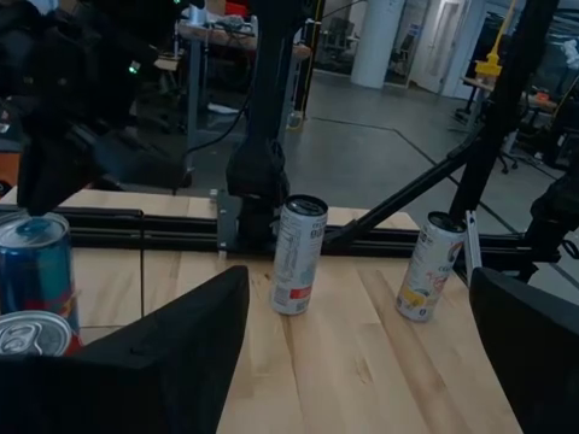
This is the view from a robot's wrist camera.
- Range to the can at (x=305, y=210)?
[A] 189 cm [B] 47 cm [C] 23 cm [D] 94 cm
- [B]
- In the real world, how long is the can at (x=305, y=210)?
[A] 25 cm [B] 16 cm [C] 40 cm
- [B]
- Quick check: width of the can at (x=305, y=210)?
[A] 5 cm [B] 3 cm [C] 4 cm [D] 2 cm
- [A]
